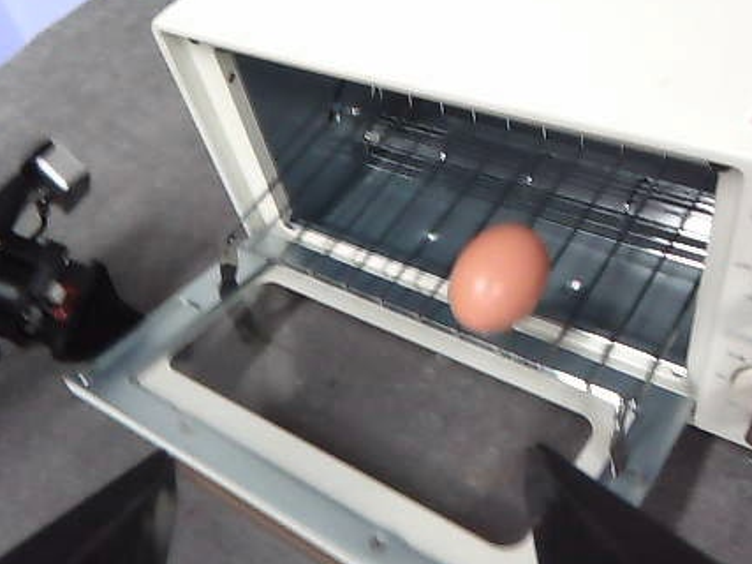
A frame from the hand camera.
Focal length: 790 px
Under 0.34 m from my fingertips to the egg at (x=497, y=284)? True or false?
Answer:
true
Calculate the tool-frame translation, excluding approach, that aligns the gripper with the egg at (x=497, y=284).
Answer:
right by 0.070 m and down by 0.063 m
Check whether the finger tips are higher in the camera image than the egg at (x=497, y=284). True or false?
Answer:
false
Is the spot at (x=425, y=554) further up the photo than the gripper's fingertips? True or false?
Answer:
false
